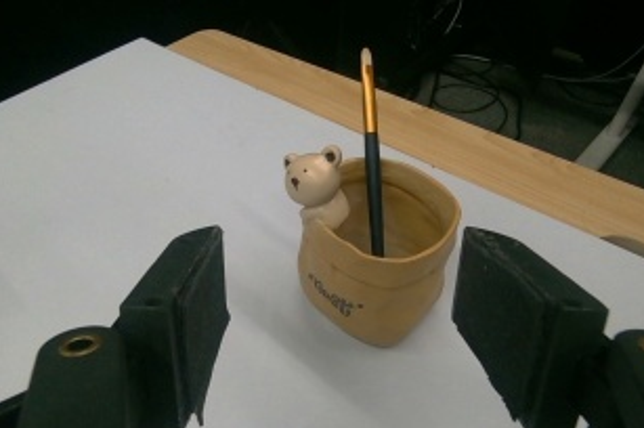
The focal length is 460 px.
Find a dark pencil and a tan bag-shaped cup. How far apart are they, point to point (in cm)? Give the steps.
Dark pencil: pixel (372, 143), depth ≈ 23.2 cm
Tan bag-shaped cup: pixel (372, 292), depth ≈ 22.0 cm
Gap across the image ≈ 7.5 cm
Depth gap = 23.2 - 22.0 = 1.2 cm
Total distance = √(gap across the image² + depth gap²) = √(7.5² + 1.2²) = 7.6 cm
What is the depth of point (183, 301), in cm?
7.5
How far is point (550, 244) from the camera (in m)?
0.303
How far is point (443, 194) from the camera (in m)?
0.230
